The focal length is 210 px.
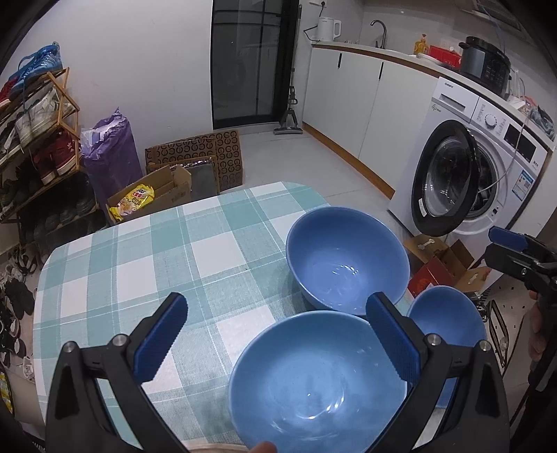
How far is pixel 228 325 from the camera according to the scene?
263 millimetres

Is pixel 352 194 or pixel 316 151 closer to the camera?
pixel 352 194

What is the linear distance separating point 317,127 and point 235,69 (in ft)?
2.80

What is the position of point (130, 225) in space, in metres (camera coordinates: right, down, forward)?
(-0.303, -0.013, 0.365)

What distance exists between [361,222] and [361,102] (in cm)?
126.0

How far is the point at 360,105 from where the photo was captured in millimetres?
1169

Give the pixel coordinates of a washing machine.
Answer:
(470,181)

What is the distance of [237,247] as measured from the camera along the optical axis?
35.5 cm

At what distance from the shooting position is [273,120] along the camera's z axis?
1.75 m

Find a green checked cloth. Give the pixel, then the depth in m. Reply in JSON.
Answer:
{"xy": [139, 265], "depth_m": 0.309}

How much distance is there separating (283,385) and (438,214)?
2.829 ft

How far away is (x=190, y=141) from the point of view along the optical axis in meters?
0.92

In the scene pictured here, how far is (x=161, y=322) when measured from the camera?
0.253 feet

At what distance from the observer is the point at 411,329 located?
69 mm

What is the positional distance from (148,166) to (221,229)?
790 mm

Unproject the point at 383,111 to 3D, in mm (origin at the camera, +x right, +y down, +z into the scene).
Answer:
(641, -725, 1027)

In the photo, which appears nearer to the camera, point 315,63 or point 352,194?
point 352,194

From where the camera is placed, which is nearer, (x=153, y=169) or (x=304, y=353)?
(x=304, y=353)

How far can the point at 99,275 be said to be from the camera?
280 mm
